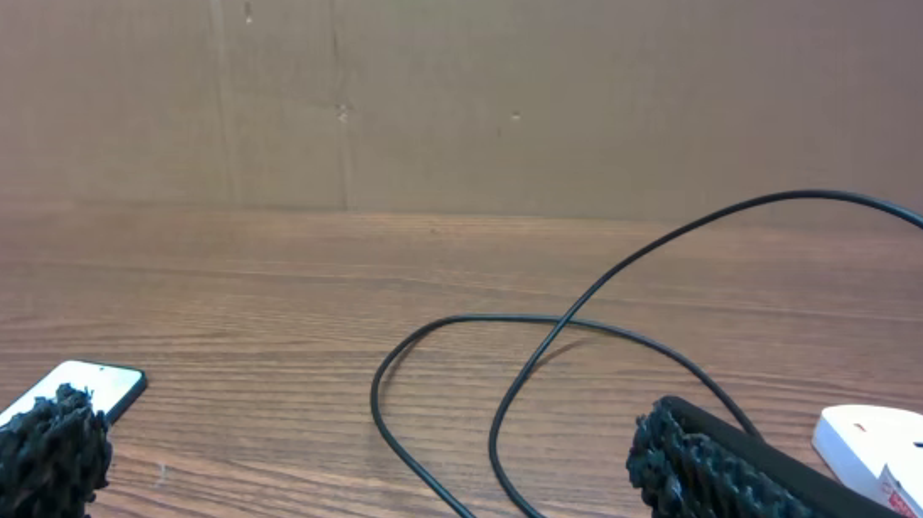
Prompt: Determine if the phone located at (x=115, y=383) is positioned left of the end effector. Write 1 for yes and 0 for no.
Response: 1

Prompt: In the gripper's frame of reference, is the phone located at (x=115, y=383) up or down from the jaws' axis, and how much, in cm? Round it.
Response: down by 19

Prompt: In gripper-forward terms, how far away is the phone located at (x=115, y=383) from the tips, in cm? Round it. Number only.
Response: 22

